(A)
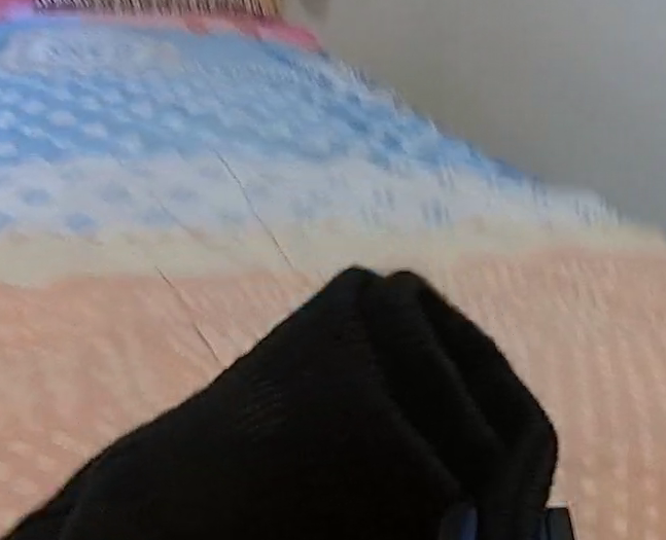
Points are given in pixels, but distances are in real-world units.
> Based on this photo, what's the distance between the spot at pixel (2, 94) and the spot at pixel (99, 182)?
32 cm
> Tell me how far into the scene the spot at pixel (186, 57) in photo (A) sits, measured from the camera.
104 cm
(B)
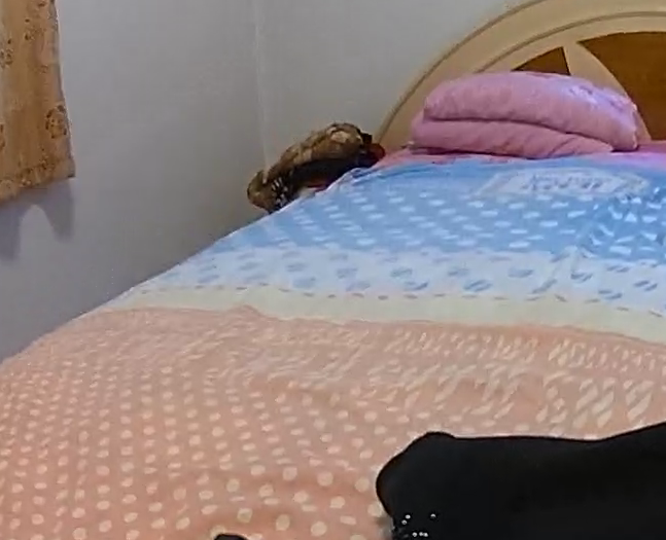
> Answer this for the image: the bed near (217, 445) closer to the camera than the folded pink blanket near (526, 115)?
Yep
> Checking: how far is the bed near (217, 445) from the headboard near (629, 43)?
177 cm
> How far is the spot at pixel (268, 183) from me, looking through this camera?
199 cm
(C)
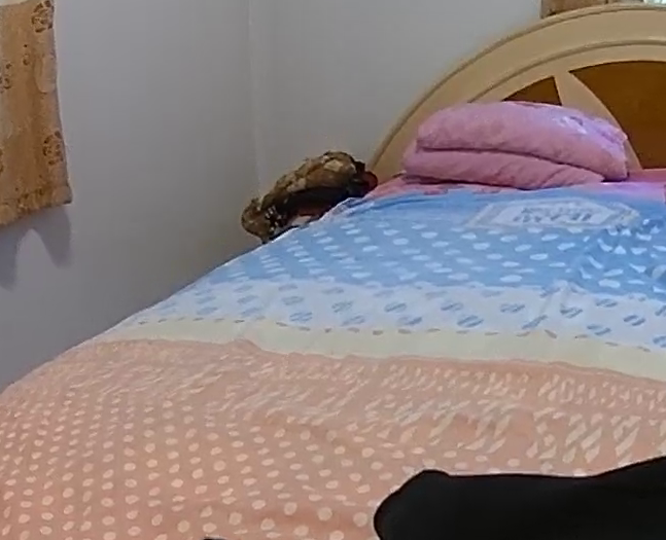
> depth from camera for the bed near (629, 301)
69 cm
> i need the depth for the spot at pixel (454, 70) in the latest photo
198 cm
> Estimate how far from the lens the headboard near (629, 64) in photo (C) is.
171 cm
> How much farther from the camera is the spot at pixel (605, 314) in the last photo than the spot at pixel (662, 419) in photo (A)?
29 cm
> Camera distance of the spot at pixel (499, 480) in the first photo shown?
11 cm
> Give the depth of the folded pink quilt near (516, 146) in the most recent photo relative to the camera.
154 cm
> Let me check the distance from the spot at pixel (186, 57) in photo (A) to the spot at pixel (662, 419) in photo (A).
95 cm
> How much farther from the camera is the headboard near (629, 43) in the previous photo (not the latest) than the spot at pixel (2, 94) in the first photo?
95 cm
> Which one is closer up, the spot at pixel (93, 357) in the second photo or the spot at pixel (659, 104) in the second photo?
The spot at pixel (93, 357) in the second photo
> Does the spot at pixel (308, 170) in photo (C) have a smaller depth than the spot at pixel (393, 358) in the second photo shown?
Nope
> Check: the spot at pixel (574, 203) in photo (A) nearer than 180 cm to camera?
Yep
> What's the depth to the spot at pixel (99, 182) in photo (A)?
56 cm
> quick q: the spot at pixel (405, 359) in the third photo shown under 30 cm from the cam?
Nope
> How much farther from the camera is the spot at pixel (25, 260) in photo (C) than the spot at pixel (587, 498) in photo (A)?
121 cm
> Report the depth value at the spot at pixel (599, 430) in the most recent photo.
44 cm
